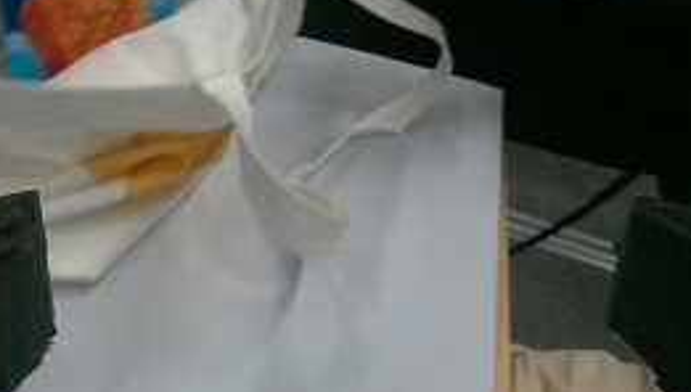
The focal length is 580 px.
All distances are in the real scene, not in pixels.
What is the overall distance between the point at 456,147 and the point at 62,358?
28.8 centimetres

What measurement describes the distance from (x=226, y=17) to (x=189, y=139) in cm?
9.3

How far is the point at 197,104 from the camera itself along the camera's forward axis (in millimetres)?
243

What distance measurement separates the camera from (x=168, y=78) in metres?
0.283

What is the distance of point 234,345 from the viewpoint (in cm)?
26.0

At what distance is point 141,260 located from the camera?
0.924 feet

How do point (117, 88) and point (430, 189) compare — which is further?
point (430, 189)

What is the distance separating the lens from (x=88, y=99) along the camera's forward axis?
8.34 inches

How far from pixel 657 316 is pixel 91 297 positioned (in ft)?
0.786

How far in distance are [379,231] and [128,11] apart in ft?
0.609

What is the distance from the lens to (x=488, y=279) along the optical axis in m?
0.328

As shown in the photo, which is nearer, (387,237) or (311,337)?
(311,337)

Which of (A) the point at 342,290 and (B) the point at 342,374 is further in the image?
(A) the point at 342,290

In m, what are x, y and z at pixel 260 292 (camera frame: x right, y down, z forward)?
(-0.043, 0.048, 0.285)

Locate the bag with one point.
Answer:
[43,78]

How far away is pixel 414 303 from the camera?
30.4 centimetres

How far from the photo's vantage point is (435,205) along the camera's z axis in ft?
1.194

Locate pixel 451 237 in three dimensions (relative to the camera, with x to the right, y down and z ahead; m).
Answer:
(0.060, 0.024, 0.346)
